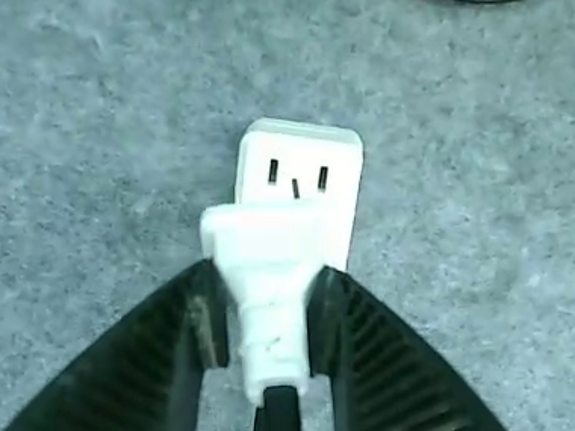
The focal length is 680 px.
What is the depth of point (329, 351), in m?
0.11
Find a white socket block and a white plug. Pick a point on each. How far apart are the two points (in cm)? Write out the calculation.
White socket block: at (301, 162), depth ≈ 16.3 cm
White plug: at (267, 268), depth ≈ 12.5 cm
Gap across the image ≈ 2.0 cm
Depth gap = 16.3 - 12.5 = 3.8 cm
Distance = √(gap across the image² + depth gap²) = √(2.0² + 3.8²) = 4.3 cm
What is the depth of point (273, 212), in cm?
13.0
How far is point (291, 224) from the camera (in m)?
0.13
